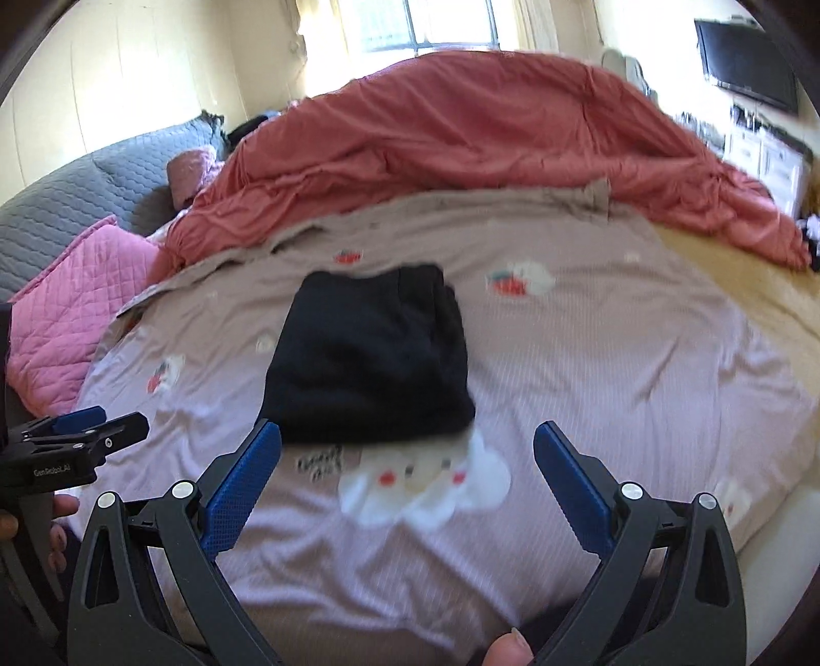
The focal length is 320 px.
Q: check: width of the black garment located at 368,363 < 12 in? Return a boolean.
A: True
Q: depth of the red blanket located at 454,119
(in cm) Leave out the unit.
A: 61.3
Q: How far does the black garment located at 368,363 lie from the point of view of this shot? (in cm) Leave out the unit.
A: 27.5
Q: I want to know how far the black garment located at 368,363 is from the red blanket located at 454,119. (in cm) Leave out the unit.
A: 65.6
